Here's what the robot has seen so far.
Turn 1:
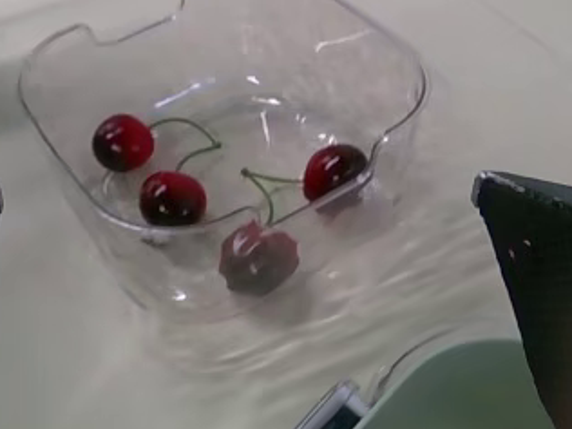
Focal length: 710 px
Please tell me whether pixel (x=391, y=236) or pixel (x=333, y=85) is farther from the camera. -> pixel (x=333, y=85)
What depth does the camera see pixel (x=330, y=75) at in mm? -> 406
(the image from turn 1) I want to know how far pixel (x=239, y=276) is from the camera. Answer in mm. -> 304
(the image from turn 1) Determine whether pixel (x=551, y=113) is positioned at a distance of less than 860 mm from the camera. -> yes
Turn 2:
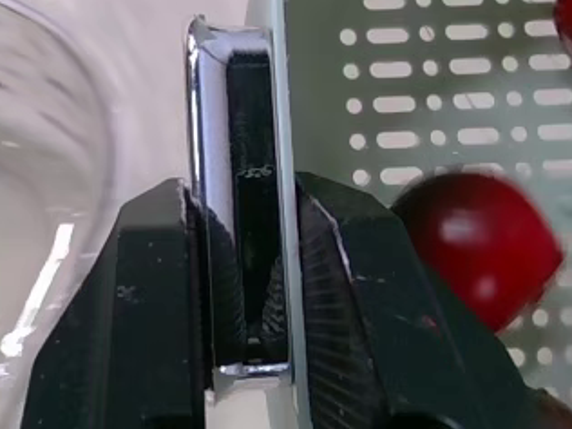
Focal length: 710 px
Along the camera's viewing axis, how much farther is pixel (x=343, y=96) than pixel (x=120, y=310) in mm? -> 80
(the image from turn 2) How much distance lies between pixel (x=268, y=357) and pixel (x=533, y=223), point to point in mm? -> 76
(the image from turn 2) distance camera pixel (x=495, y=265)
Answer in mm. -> 136
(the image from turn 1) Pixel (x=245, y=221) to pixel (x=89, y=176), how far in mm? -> 93
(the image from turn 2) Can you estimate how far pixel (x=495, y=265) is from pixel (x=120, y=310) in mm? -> 87
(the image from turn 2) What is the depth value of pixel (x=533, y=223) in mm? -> 139
